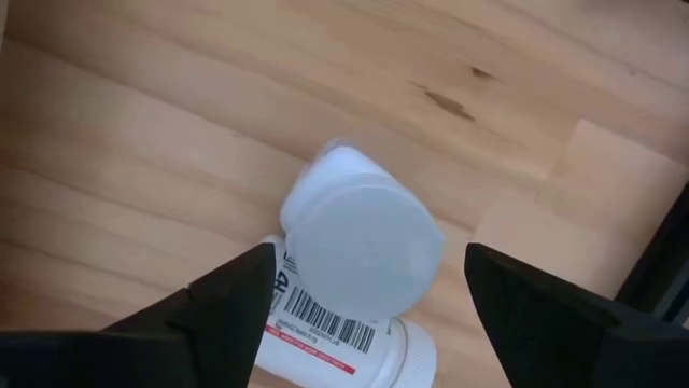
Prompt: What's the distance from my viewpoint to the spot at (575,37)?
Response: It's about 16.4 cm away.

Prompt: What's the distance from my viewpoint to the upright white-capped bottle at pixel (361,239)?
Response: It's about 9.8 cm away.

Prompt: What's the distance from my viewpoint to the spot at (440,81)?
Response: It's about 16.5 cm away.

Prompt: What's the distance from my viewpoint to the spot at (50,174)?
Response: It's about 16.6 cm away.

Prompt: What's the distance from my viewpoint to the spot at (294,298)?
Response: It's about 13.0 cm away.

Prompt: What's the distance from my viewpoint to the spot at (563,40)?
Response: It's about 16.4 cm away.

